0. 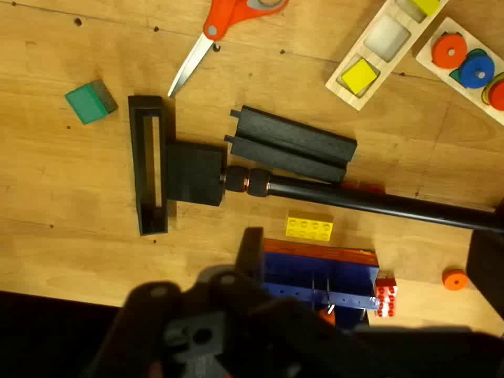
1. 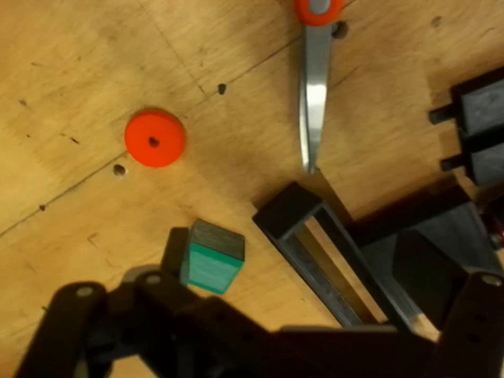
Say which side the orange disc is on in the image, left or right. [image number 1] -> left
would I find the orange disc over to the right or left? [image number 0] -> right
